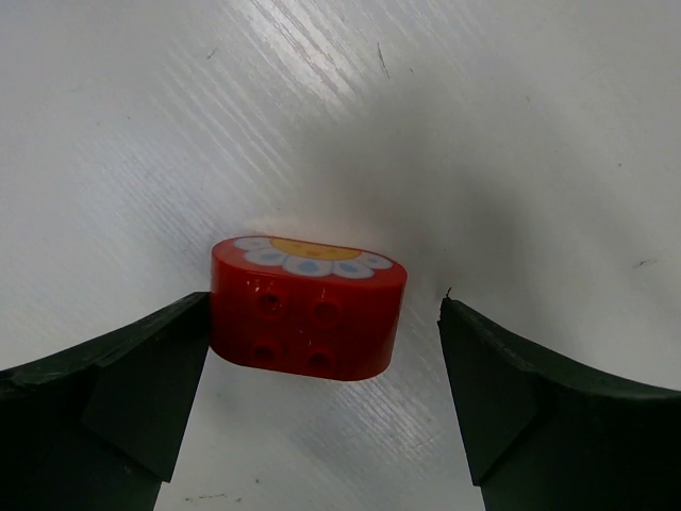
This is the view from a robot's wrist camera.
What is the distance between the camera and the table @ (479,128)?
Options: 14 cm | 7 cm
14 cm
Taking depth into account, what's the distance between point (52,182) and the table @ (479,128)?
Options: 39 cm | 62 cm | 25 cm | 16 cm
16 cm
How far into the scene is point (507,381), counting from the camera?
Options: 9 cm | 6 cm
9 cm
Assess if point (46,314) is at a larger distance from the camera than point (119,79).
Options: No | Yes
Yes
